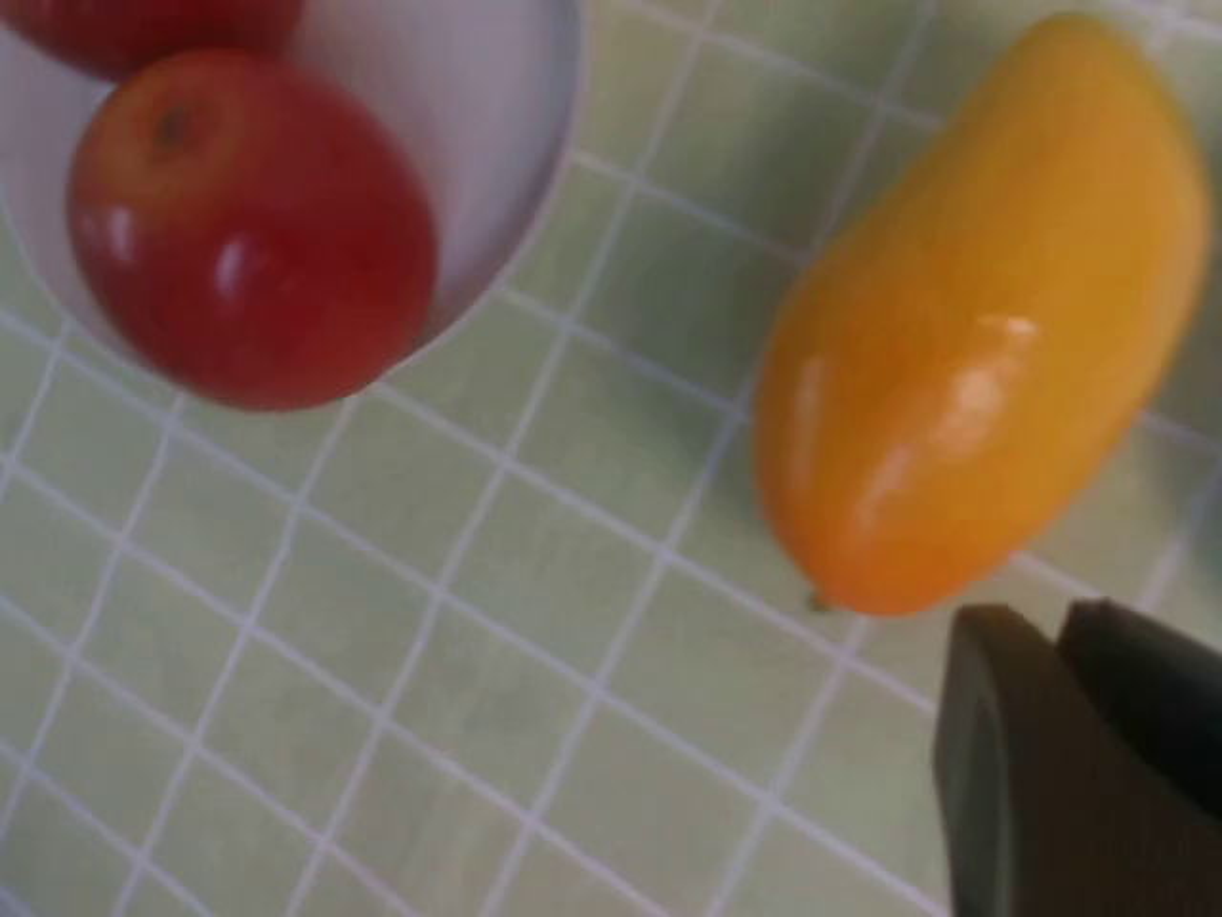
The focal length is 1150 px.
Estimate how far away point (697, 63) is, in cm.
28.7
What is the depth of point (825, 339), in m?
0.218
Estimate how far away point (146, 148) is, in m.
0.254
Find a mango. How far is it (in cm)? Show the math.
Position in the image: (982, 325)
Edge pixels: (788, 552), (1183, 118)
Size in pixels = √((1183 − 788)² + (552 − 118)²) = 587 px
Actual size ≈ 10.6 cm
Distance from the camera = focal length × actual size / size in pixels = 1150 × 10.6 / 587 = 20.8 cm
